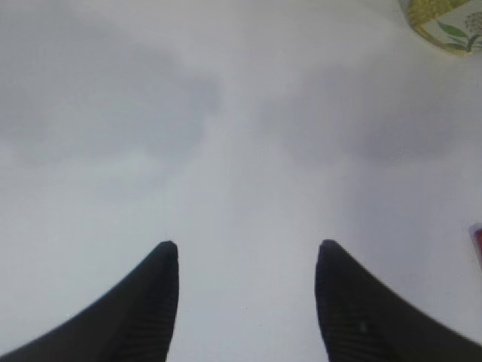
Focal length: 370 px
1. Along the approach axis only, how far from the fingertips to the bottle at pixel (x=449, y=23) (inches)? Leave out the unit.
5.1
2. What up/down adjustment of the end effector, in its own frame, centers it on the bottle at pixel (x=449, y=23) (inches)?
up 2.9
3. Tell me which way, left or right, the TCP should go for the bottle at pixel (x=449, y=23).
right
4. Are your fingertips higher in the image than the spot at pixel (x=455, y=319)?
yes
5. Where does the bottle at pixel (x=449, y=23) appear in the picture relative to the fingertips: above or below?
above
